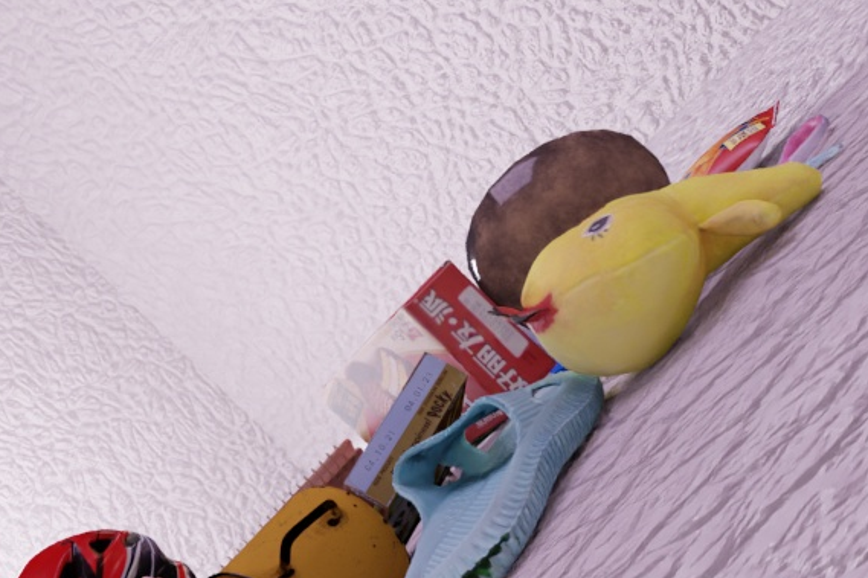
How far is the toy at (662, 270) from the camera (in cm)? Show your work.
Edges: (799, 163), (592, 375)
True span ≈ 17.5 cm
Apparent span = √((799 - 592)² + (375 - 163)²) = 296 px
Focal length ≈ 1400 px
Distance from the camera = focal length × true span / apparent span = 1400 × 17.5 / 296 = 82.8 cm
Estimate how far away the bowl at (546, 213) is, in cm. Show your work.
Edges: (475, 280), (641, 142)
True span ≈ 15.8 cm
Apparent span = √((641 - 475)² + (280 - 142)²) = 216 px
Distance from the camera = focal length × true span / apparent span = 1400 × 15.8 / 216 = 102.4 cm
